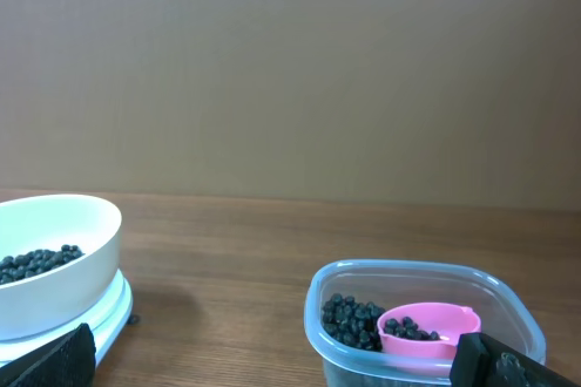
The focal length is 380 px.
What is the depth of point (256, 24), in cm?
53.1
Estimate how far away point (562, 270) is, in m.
0.449
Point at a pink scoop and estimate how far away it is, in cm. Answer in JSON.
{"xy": [446, 318], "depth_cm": 31.3}
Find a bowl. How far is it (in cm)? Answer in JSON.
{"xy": [8, 311], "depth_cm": 26.7}
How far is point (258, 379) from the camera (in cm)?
31.1
